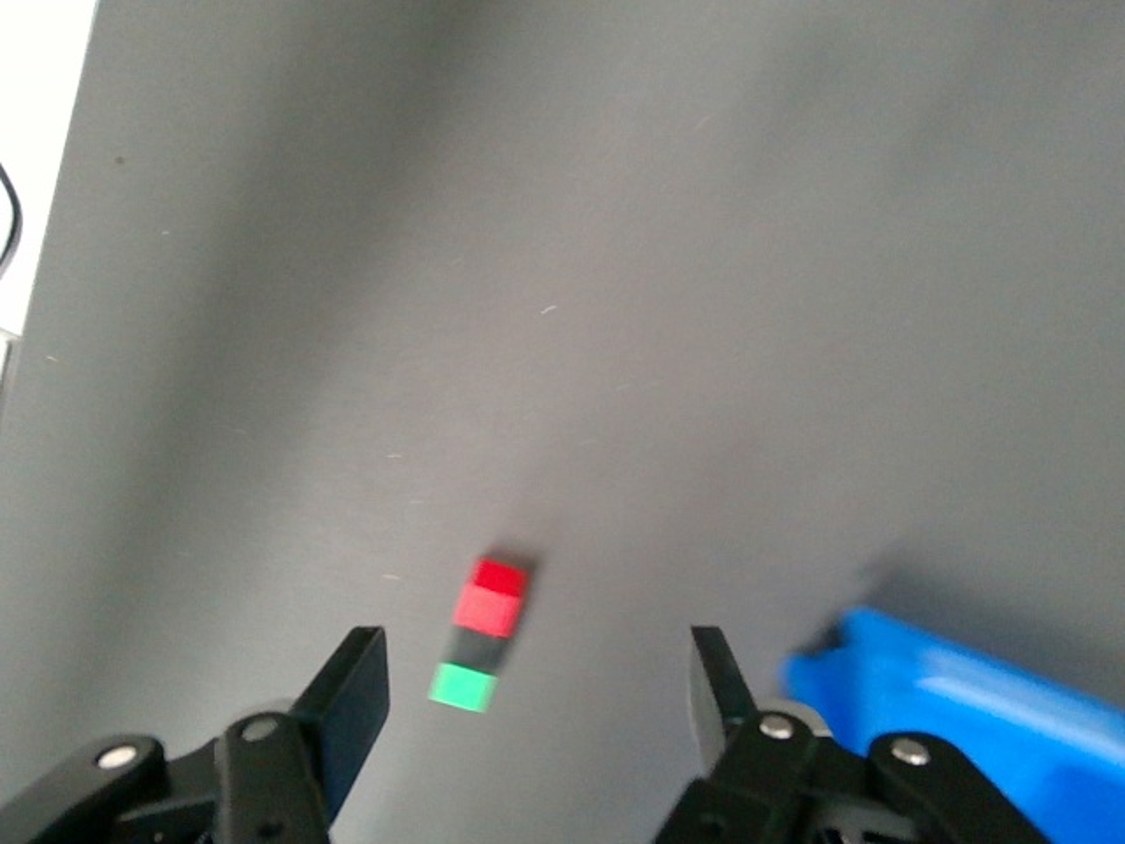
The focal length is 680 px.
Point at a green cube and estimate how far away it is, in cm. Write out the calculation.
Location: (459, 686)
Edges: (435, 680), (490, 696)
Size in pixels = √((490 − 435)² + (696 − 680)²) = 57 px
Physical size ≈ 4.2 cm
Depth = focal length × physical size / size in pixels = 680 × 4.2 / 57 = 50.1 cm
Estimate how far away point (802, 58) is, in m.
0.379
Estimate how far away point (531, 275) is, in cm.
42.2
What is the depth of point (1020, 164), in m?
0.391
